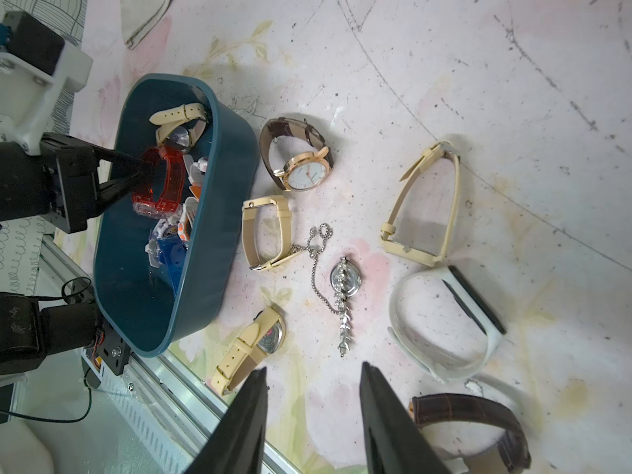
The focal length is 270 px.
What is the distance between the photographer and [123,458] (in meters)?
0.37

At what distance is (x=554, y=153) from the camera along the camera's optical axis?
0.16m

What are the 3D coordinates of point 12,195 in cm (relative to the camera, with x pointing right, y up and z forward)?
(-22.8, 2.9, 19.4)

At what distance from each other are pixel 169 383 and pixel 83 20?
68.3 centimetres

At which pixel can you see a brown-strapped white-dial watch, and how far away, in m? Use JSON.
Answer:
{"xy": [301, 164], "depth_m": 0.202}

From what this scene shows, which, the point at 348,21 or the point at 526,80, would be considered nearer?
the point at 526,80

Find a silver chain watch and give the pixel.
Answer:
[345,283]

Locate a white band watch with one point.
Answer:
(447, 324)

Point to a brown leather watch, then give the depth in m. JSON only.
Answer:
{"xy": [477, 413], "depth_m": 0.154}

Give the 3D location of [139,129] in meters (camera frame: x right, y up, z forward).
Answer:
(-0.200, 0.113, 0.293)

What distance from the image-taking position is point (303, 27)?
0.811 feet

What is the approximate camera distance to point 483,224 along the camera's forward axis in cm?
17.5

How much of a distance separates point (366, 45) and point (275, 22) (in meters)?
0.11

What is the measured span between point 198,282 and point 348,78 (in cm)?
21.4

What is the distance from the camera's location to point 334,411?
0.738 ft

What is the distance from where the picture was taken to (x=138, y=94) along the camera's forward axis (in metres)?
0.28

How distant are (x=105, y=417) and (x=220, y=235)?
14.93 inches

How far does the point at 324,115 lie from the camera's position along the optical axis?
235 millimetres

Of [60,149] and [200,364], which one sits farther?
[200,364]

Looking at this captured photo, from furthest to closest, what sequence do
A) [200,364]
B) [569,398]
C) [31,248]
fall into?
[31,248], [200,364], [569,398]

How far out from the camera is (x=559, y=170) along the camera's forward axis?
0.16 metres

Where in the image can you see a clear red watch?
(167, 180)
